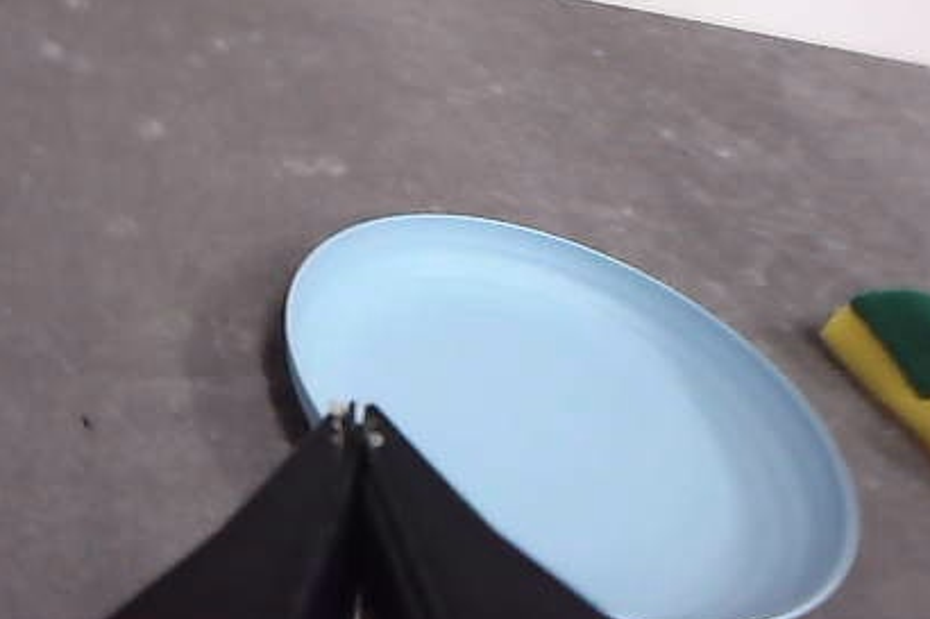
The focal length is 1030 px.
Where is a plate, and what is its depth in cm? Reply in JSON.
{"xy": [602, 418], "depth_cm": 37.7}
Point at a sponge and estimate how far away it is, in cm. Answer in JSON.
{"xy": [910, 343], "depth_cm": 44.8}
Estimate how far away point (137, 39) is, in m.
0.549
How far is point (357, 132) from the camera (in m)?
0.536
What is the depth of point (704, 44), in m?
0.891
